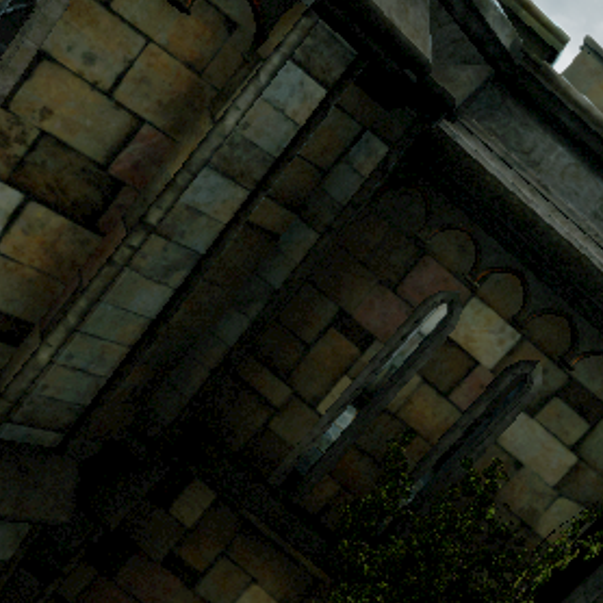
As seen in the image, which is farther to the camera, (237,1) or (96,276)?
(96,276)

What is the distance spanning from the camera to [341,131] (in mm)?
5502

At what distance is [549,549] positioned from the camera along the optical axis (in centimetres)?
581

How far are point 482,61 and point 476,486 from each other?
3643 millimetres

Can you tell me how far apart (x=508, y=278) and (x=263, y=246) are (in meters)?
2.13

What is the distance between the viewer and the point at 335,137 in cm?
552

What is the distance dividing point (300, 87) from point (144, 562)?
481 centimetres

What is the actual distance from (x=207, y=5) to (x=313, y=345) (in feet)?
9.91

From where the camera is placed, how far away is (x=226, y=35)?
4761 millimetres

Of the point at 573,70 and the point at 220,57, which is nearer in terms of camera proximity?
the point at 220,57

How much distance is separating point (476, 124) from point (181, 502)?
445 centimetres

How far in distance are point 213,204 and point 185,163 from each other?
372mm

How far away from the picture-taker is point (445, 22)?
195 inches

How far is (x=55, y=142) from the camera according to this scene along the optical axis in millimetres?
4891

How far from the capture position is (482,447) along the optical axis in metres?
6.18

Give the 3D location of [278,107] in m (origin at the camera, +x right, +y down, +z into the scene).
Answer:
(-0.10, -1.30, 4.80)

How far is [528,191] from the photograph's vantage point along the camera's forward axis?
5574mm

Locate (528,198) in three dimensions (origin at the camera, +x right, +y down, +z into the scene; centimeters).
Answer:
(190, -86, 550)

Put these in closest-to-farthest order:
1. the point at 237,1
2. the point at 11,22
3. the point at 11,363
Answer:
the point at 237,1, the point at 11,363, the point at 11,22

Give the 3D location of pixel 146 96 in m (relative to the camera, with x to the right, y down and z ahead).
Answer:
(-0.94, -1.34, 4.86)

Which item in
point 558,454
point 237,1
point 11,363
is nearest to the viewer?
point 237,1

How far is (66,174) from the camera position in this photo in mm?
5014

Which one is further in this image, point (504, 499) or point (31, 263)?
point (504, 499)
